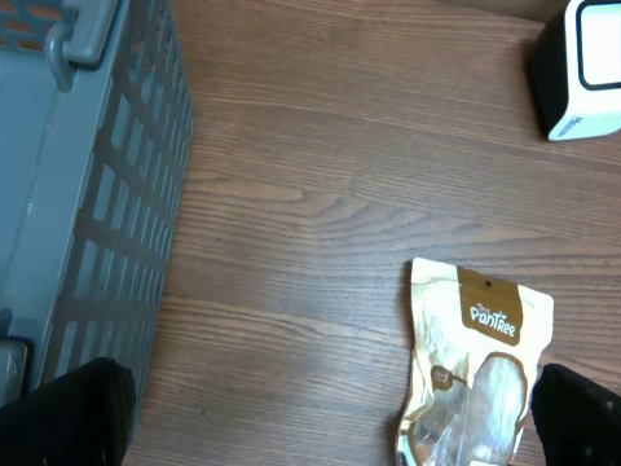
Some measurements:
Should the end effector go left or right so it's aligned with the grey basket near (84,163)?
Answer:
That's left.
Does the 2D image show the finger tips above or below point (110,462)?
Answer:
The finger tips appear above point (110,462) in the 2D image.
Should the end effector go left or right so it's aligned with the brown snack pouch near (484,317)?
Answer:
That's right.
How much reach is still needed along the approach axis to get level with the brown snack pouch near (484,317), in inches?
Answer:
Estimated 9.1 in.
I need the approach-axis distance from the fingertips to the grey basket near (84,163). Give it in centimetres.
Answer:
Around 8.1 cm to go.
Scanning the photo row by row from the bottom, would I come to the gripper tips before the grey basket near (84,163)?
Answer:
Yes.
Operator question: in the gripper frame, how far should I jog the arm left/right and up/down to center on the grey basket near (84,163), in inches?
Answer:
Go 3.6 in left and 1.1 in up.
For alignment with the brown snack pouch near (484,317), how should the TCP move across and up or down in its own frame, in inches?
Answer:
You'd move 5.4 in right and 6.2 in down.
